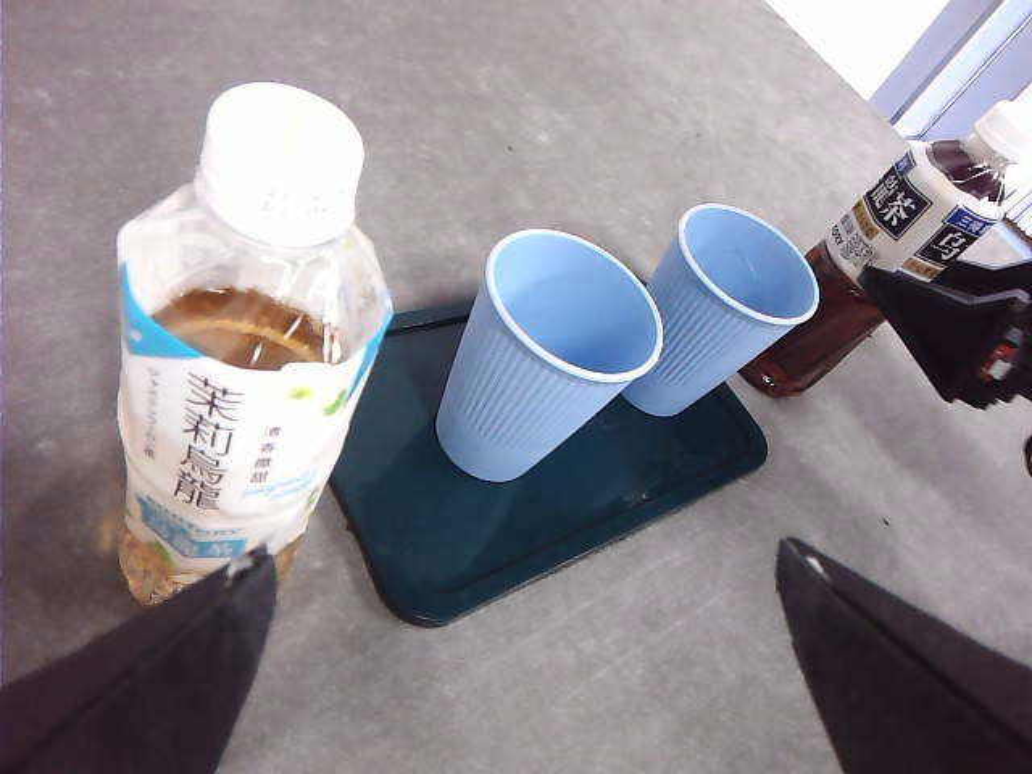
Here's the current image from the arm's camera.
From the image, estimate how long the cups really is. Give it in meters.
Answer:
0.120 meters
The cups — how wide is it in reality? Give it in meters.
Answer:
0.073 meters
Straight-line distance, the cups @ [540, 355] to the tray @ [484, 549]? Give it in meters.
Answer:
0.112 meters
